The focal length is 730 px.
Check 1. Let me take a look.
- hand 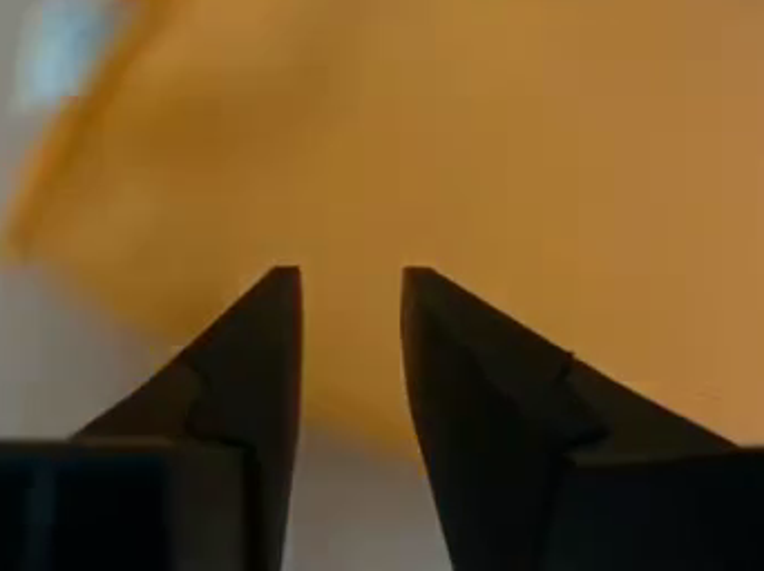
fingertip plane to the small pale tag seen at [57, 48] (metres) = 0.054
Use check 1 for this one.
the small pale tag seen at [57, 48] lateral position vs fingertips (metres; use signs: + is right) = -0.061
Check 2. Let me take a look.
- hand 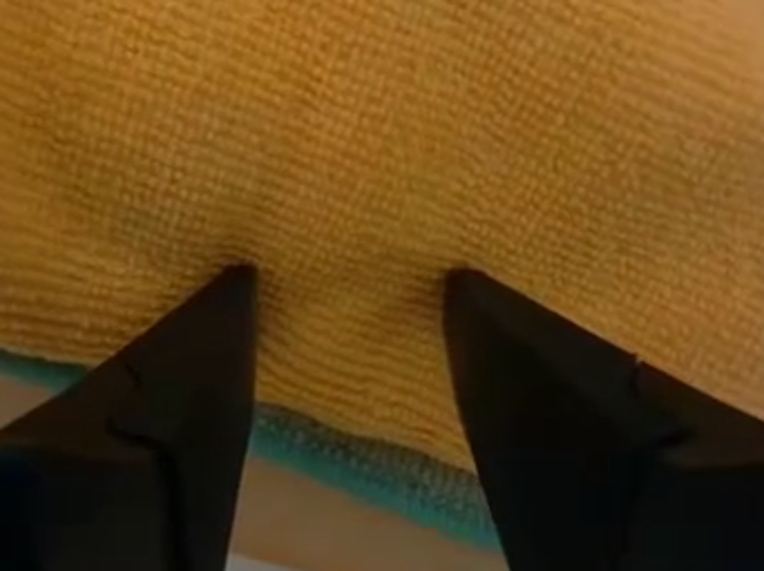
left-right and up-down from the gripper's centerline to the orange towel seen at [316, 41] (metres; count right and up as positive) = [-0.008, +0.039]
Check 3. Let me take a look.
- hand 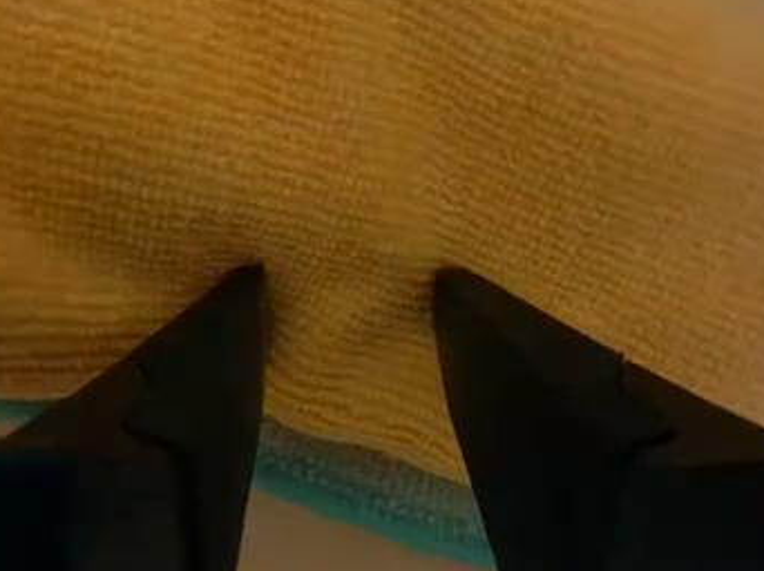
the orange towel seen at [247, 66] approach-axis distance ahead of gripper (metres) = 0.006
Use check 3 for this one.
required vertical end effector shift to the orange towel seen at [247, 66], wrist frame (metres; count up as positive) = +0.036
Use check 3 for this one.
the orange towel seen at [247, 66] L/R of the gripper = left
